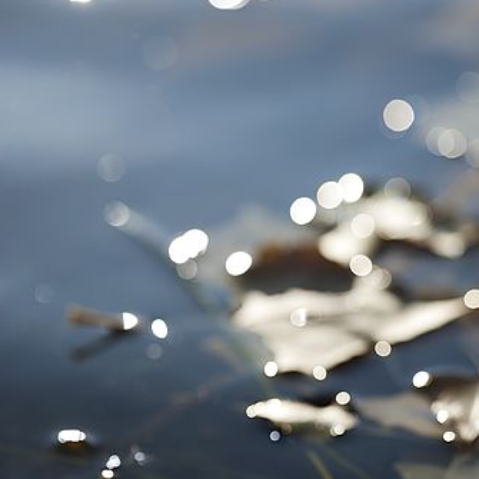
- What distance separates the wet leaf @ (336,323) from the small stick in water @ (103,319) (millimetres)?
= 83
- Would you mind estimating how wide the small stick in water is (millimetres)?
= 6
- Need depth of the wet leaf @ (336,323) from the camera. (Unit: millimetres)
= 648
